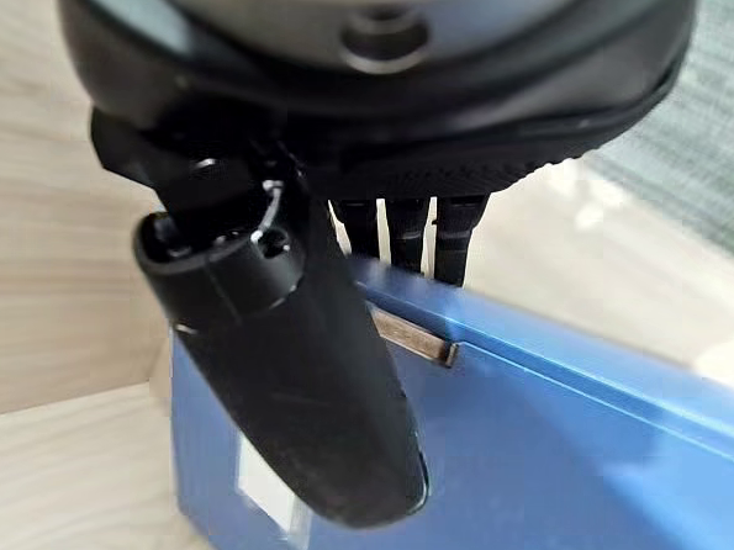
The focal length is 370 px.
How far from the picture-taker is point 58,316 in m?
0.307

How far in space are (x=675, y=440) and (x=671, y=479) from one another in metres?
0.012

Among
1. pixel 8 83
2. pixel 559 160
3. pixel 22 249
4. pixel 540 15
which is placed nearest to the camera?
pixel 540 15

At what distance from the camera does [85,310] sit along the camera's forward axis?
0.319 meters

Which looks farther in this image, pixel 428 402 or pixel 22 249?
pixel 22 249

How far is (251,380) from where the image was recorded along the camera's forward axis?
6.3 centimetres

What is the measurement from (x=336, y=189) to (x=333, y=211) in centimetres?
4.0

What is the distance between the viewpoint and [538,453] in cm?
10.7

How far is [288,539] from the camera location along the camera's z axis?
0.203m

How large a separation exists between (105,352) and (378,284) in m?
0.353

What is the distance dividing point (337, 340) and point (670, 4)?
71 millimetres

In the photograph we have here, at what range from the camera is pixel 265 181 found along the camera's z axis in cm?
5.8

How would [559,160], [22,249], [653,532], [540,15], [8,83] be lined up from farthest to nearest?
[22,249], [8,83], [653,532], [559,160], [540,15]

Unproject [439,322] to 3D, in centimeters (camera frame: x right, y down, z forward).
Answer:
(2.2, 1.4, 11.3)

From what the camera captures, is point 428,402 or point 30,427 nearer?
point 428,402

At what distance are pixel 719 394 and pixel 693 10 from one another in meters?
0.088

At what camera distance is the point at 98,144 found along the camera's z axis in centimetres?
6.3

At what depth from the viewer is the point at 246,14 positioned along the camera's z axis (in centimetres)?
4.8

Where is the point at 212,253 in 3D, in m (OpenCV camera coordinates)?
(-0.022, -0.003, 0.054)

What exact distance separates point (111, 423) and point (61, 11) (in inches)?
16.30

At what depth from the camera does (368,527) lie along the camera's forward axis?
0.297ft

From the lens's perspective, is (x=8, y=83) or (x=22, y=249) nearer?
(x=8, y=83)

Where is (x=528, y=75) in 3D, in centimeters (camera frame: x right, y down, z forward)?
(2.4, -2.9, 5.7)
